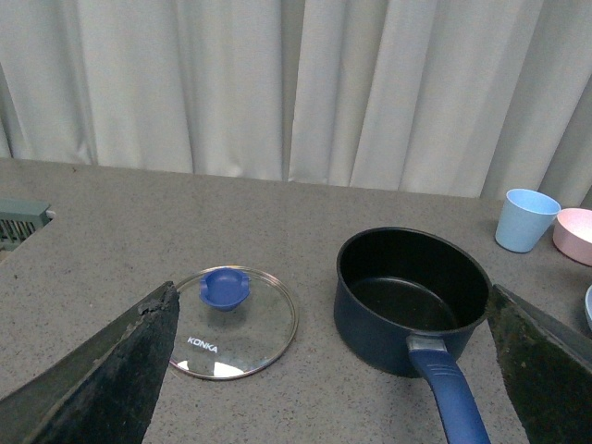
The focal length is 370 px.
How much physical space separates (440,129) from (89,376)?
0.701m

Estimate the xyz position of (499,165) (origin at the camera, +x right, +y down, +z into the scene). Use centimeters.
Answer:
(40.5, -12.5, 72.7)

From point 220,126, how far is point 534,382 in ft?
2.259

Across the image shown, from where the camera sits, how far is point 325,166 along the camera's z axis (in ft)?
2.369

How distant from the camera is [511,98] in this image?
637 mm

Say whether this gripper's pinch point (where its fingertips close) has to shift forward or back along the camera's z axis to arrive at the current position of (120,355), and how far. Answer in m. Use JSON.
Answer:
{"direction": "back", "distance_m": 0.030}

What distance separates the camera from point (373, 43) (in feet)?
1.985

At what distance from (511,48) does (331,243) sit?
16.80 inches

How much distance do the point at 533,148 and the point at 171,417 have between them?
731 millimetres

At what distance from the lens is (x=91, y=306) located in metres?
0.443

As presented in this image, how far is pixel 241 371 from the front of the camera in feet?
1.251

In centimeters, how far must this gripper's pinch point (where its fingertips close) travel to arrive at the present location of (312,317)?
36.2

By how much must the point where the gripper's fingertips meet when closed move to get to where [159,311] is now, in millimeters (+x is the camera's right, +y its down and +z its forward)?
(-42, 1, -17)

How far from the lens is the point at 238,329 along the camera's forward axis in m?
0.427

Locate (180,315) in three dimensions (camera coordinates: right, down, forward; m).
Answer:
(-0.136, 0.104, 0.437)

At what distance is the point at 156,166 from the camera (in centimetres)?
74.8

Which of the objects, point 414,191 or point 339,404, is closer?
point 339,404

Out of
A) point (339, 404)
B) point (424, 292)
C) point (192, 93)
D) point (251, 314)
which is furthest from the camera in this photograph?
point (192, 93)

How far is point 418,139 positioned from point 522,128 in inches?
7.45

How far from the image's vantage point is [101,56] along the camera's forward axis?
633 mm

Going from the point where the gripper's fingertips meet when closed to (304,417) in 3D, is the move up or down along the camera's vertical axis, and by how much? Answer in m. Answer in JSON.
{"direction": "down", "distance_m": 0.160}

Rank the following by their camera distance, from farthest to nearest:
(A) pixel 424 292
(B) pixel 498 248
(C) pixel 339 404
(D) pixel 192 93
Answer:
1. (D) pixel 192 93
2. (B) pixel 498 248
3. (A) pixel 424 292
4. (C) pixel 339 404

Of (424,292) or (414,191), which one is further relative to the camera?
(414,191)

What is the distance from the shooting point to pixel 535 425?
0.267 feet

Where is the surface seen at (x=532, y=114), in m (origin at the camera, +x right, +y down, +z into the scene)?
(0.425, -0.204, 0.656)

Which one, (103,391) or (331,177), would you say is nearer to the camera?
(103,391)

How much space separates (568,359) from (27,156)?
937mm
